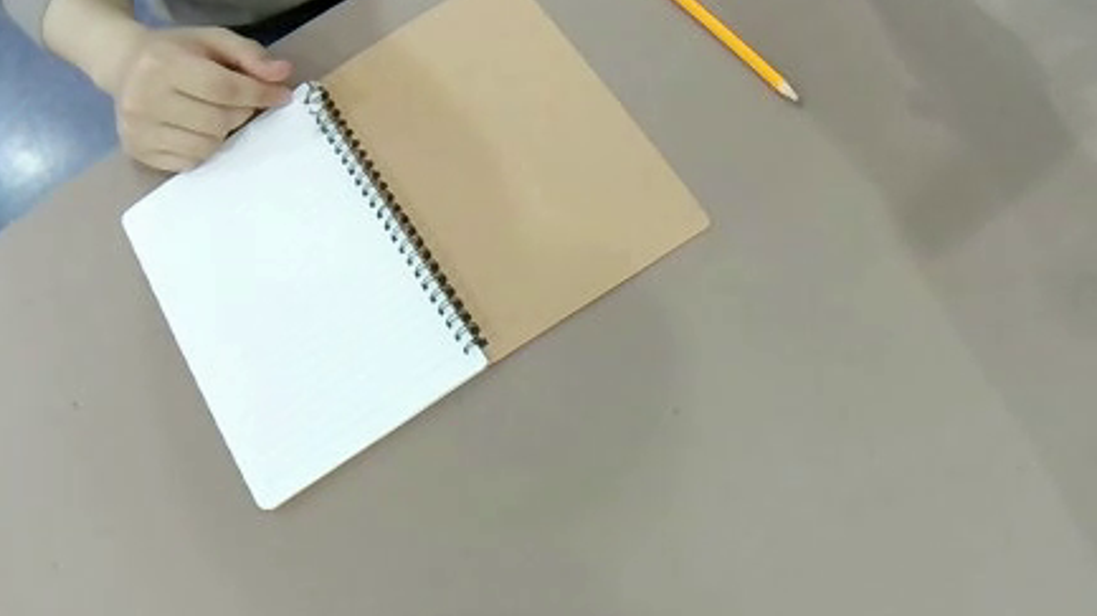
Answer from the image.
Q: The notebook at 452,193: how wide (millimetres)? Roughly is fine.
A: around 276 mm
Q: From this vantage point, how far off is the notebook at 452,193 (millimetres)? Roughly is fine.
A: around 489 mm
